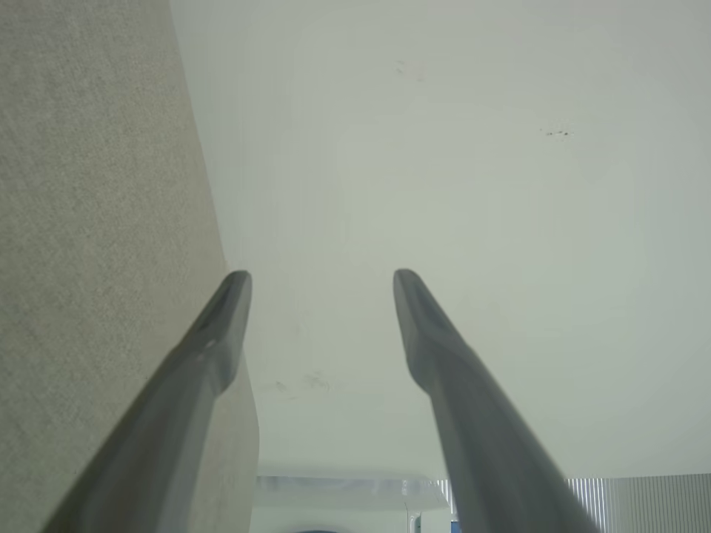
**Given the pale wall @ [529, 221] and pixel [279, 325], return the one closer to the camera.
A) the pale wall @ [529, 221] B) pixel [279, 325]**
A

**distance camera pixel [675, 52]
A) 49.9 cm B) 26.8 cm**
A

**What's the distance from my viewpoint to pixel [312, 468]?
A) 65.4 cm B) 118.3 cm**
B

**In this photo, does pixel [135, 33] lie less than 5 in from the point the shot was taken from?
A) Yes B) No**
B

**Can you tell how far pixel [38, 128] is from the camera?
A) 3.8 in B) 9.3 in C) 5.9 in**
C

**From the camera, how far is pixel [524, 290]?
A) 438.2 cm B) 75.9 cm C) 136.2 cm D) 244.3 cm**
B

